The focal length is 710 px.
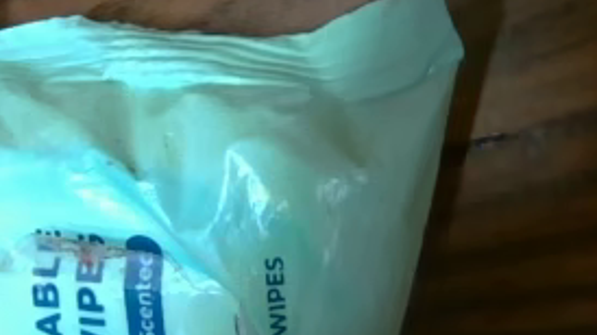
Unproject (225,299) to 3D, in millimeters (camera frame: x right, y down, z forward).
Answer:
(-9, 17, 89)

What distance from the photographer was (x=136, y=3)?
0.330 ft

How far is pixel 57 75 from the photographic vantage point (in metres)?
0.100

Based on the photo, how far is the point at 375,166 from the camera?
0.083m

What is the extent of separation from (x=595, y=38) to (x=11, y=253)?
3.18 inches

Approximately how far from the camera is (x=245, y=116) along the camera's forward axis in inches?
3.44

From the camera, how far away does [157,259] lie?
93 mm

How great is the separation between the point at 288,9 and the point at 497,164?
3.3 cm

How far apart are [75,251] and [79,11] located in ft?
0.114

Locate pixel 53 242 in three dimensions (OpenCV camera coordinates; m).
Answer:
(-0.034, 0.011, 0.098)

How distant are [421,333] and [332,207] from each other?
0.026m

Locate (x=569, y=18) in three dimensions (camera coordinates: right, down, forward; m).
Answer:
(0.030, -0.017, 0.081)

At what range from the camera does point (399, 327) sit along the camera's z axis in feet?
0.311

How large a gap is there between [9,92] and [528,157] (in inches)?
2.77

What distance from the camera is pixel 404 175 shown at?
0.084 meters

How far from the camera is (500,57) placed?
84 mm

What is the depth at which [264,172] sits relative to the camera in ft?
0.276

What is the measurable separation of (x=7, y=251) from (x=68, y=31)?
3.2cm
